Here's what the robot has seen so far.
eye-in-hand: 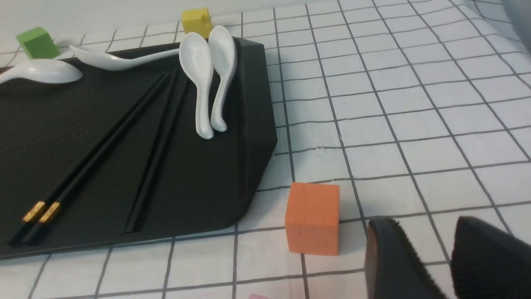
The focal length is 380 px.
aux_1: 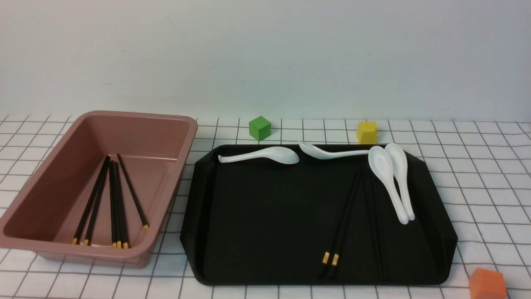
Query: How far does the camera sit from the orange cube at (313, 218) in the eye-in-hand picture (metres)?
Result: about 0.22 meters
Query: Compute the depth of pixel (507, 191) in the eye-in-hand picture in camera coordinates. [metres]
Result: about 0.26 meters
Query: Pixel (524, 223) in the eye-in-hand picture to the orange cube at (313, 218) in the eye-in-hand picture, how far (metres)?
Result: about 0.14 meters
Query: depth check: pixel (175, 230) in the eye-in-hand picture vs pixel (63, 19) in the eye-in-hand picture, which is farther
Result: pixel (63, 19) in the eye-in-hand picture
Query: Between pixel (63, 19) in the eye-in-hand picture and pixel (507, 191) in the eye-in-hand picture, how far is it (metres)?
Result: about 0.54 meters
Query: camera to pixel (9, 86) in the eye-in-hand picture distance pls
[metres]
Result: about 0.44 meters
